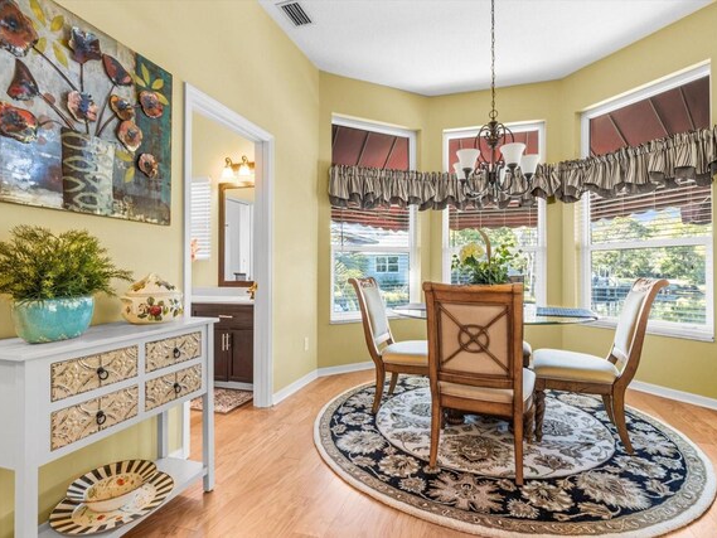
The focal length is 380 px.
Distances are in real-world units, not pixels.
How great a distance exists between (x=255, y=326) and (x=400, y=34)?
2.83 m

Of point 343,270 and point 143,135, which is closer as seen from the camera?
point 143,135

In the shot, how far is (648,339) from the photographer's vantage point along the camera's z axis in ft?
11.2

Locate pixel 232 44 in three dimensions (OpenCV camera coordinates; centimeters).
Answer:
(-88, -157, 270)

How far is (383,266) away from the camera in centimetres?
442

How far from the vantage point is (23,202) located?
4.82 feet

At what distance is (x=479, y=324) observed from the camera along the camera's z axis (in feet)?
6.33

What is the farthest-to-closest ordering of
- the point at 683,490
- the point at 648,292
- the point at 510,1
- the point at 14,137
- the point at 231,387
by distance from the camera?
the point at 231,387 → the point at 510,1 → the point at 648,292 → the point at 683,490 → the point at 14,137

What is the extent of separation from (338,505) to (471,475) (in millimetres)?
728

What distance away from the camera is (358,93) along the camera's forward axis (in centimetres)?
424

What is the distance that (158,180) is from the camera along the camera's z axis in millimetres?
2100

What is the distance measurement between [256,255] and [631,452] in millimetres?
2879

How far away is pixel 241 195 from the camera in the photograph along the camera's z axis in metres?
4.10

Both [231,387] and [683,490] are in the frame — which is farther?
[231,387]

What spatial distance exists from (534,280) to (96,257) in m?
4.06

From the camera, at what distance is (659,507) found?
1733 mm

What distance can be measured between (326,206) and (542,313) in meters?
2.39

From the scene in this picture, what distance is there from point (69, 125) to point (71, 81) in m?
0.19

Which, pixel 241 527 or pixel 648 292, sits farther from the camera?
pixel 648 292

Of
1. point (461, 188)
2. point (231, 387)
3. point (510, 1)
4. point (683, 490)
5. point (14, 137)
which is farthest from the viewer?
point (461, 188)

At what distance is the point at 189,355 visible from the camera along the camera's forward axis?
5.95ft

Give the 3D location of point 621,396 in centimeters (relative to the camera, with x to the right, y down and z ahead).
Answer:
(156, 75, 223)

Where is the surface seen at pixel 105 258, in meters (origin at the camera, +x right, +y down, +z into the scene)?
(-1.09, -0.04, 1.69)
